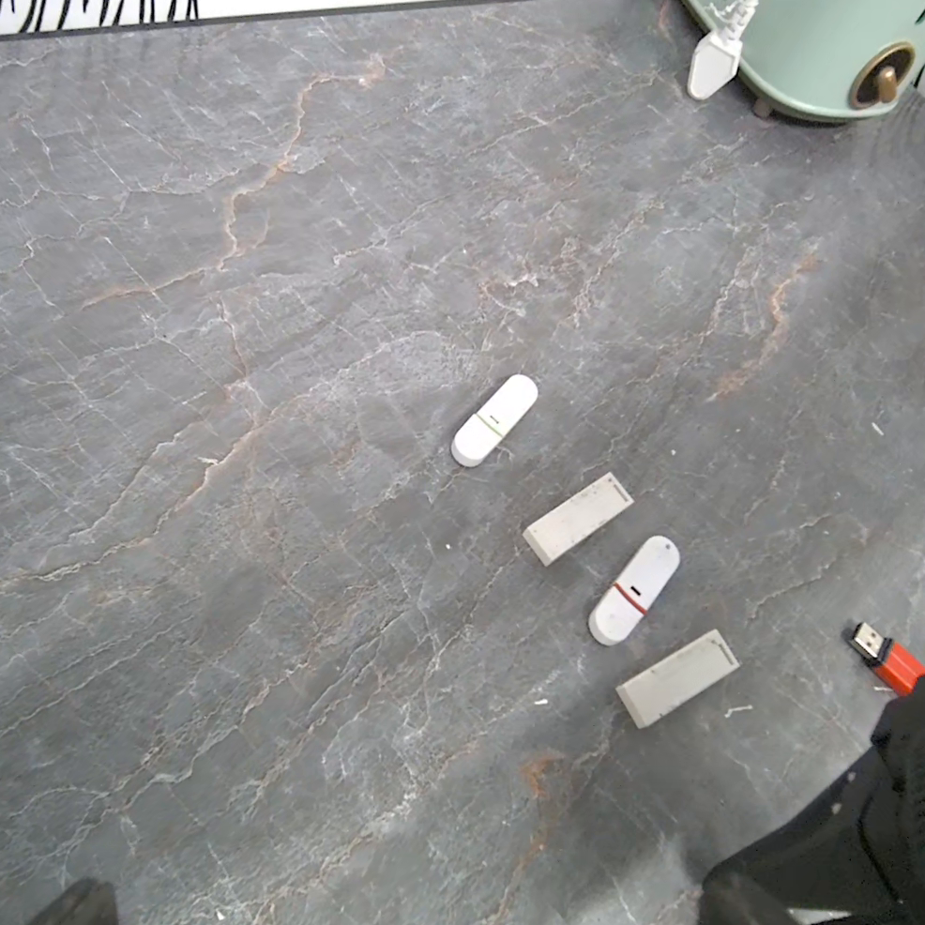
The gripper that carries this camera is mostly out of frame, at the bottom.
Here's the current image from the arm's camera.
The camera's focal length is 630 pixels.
### Left or right: which way must the jaws travel to line up with the green-banded stick @ column 492, row 418?
Easy: right.

### Where does the green-banded stick @ column 492, row 418 lie vertically with respect to the gripper's line of approach, according to the wrist camera?
Around 4 millimeters up, I think.

### How much does the wrist need to advance for the fingertips to be even with the green-banded stick @ column 492, row 418?
Around 231 millimeters forward.

